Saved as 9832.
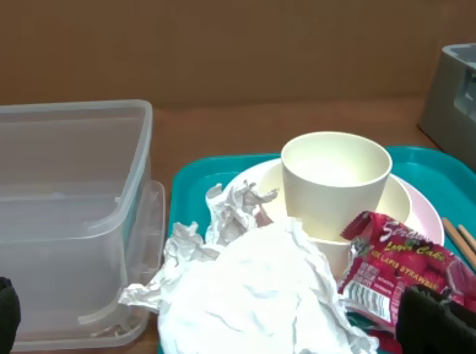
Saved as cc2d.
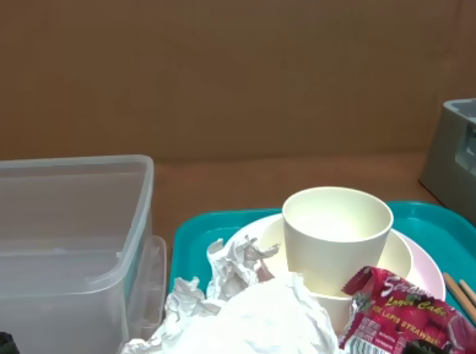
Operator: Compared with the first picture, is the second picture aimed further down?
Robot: no
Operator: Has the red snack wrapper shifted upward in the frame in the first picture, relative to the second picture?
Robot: yes
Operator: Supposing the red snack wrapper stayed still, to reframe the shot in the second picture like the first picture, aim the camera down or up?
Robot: down
